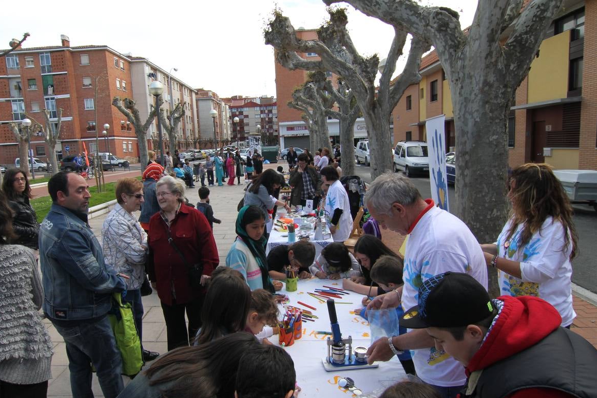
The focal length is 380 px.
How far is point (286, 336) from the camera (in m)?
2.699
